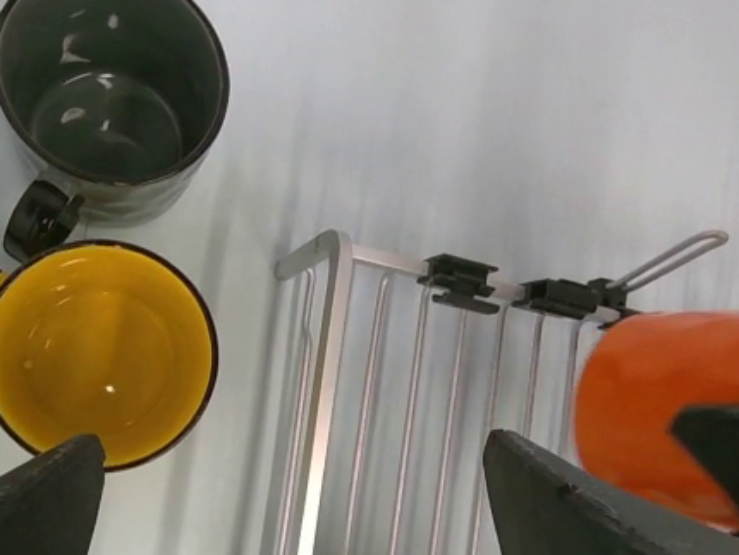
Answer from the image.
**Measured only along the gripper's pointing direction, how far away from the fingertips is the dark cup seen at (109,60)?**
23.3 centimeters

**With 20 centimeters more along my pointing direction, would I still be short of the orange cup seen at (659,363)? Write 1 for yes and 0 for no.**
0

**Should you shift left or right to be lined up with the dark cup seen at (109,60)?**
Left

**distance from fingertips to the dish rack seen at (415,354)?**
24.1 centimeters

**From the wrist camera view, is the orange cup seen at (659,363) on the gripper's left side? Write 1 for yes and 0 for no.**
0

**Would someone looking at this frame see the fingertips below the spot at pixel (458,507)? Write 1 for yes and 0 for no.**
0

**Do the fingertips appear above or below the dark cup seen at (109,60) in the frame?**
Below

